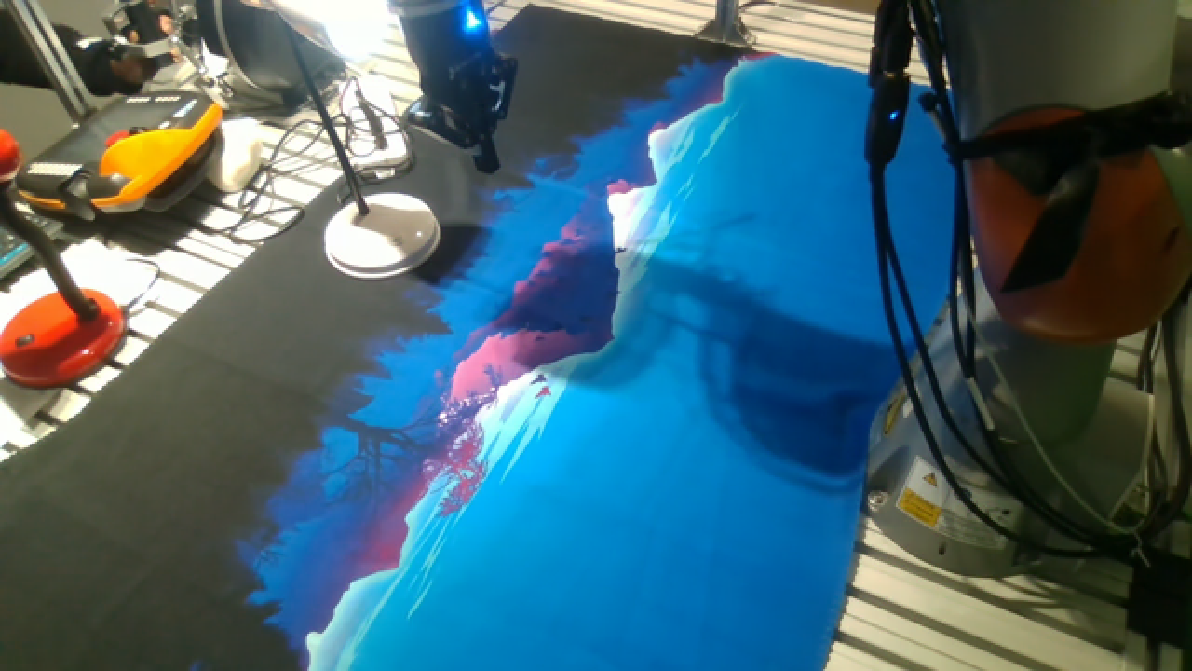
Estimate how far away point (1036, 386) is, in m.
0.649
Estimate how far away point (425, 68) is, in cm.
73.7
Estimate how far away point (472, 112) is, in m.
0.777
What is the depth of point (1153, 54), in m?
0.445
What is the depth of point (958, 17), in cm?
49.0
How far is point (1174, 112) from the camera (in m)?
0.454
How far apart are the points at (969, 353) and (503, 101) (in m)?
0.468
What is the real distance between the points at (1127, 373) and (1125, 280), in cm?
7.2
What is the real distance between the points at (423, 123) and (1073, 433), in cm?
58.2
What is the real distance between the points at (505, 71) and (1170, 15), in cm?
53.2
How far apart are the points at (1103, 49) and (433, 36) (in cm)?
48.9
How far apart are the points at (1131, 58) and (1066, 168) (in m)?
0.061
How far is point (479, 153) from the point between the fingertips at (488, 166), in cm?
2.8
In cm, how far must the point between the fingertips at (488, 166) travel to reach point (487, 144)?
3.2
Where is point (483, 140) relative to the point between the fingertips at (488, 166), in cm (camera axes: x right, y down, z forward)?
-0.1, -1.8, -3.3
